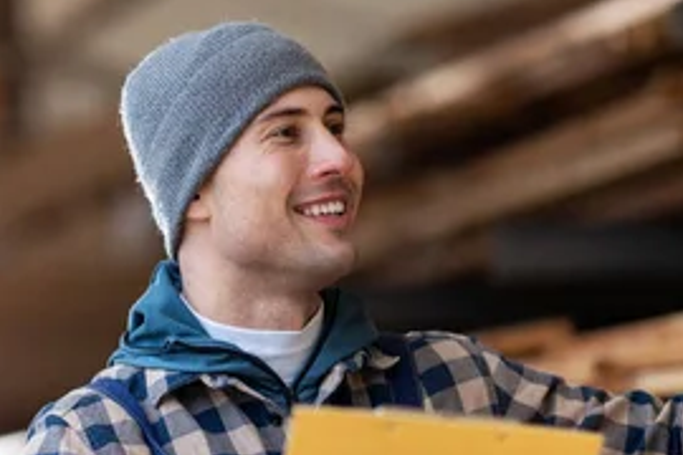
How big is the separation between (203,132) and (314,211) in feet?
0.66

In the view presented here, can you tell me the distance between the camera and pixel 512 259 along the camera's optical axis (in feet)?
21.1

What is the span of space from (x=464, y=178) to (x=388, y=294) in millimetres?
414

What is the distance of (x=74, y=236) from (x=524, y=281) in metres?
2.48

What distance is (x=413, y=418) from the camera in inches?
94.1

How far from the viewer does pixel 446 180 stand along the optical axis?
23.6 ft

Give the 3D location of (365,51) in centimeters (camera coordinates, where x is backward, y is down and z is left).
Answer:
(-1245, -92, -13)

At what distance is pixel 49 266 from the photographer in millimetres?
8085

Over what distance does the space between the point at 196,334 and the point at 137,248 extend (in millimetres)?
5465

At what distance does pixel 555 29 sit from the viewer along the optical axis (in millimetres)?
6293

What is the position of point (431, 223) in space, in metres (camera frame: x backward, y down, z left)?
(-7.28, -0.01, -0.27)

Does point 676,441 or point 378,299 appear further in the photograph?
point 378,299

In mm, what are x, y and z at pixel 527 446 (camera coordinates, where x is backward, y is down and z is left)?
(-2497, 229, -194)

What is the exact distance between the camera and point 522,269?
6435 millimetres

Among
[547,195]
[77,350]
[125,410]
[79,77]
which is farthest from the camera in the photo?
[79,77]

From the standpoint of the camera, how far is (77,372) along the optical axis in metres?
7.94

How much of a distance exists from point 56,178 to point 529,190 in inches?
109

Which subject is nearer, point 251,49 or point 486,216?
point 251,49

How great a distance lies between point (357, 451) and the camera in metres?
2.41

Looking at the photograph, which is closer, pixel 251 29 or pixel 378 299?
pixel 251 29

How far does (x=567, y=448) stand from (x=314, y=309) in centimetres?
94

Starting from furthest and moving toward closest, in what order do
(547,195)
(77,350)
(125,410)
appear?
(77,350) → (547,195) → (125,410)

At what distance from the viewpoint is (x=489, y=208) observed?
6.93 meters
